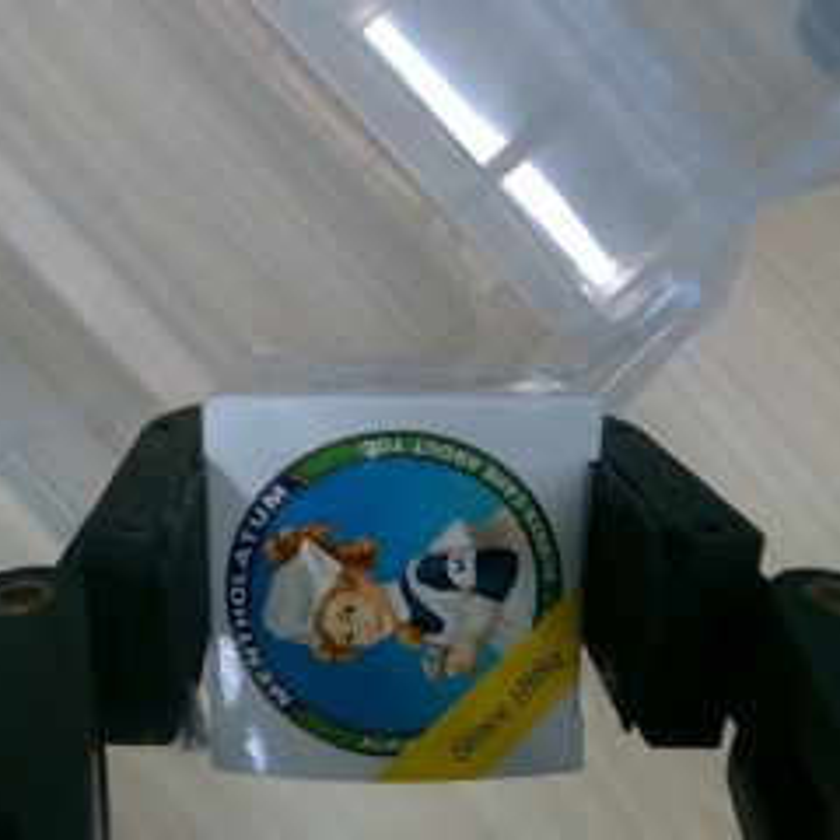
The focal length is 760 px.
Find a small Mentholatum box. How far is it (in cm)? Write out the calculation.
Pixel: (400, 467)
Edge pixels: (211, 570), (579, 570)
Apparent size = 579 - 211 = 368 px
Actual size ~ 4.0 cm
Distance from the camera = focal length * actual size / apparent size = 760 * 4.0 / 368 = 8.3 cm
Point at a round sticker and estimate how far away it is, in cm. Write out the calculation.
Pixel: (390, 565)
Edge pixels: (262, 693), (495, 460)
Apparent size = sqrt((495 - 262)**2 + (693 - 460)**2) = 330 px
Actual size ~ 3.6 cm
Distance from the camera = focal length * actual size / apparent size = 760 * 3.6 / 330 = 8.3 cm
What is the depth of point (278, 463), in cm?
8.1
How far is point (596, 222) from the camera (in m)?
0.300
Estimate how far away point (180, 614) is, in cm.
7.6
